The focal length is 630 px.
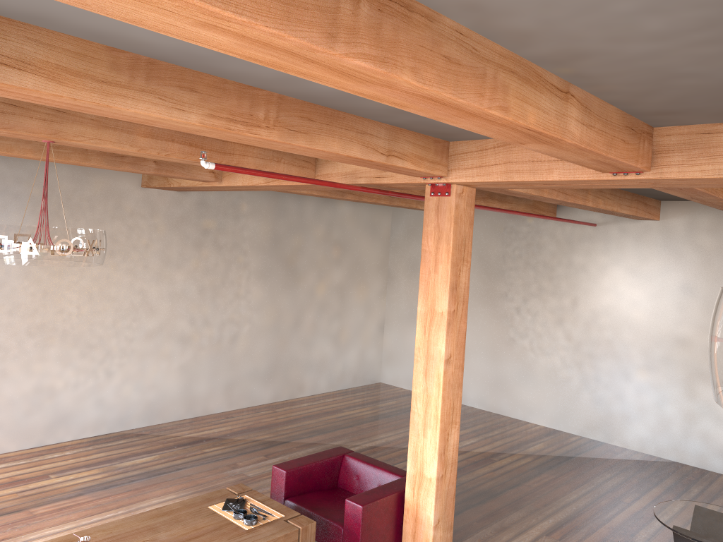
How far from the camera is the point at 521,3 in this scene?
78.5 inches

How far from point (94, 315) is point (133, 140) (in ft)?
12.7

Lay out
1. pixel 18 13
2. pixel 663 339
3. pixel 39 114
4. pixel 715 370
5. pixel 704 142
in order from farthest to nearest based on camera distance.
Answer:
pixel 663 339, pixel 39 114, pixel 704 142, pixel 18 13, pixel 715 370

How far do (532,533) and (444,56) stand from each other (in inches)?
200

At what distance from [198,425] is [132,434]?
86 cm

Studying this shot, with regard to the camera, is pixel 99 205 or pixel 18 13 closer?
pixel 18 13

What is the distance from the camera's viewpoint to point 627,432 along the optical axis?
8.54 meters

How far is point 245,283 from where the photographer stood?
30.1ft

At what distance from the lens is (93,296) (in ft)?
24.7

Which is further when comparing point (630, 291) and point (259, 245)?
point (259, 245)

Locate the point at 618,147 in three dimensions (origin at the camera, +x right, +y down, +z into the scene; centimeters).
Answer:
(137, -50, 334)

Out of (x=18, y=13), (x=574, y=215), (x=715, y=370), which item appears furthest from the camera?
(x=574, y=215)

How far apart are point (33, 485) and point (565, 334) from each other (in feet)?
23.0

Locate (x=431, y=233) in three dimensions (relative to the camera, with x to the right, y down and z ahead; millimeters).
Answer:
(556, -70, 4948)

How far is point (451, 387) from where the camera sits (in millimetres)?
4914

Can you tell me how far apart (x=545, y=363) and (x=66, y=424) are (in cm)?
657

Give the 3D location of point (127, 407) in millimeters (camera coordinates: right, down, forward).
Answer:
(-2963, 2096, 7919)

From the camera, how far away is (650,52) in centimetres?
238

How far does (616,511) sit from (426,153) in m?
4.44

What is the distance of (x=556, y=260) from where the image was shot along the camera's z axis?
9.34m

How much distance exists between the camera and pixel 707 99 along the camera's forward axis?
3.01m

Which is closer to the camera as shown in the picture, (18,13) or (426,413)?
(18,13)

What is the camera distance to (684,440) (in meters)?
8.06
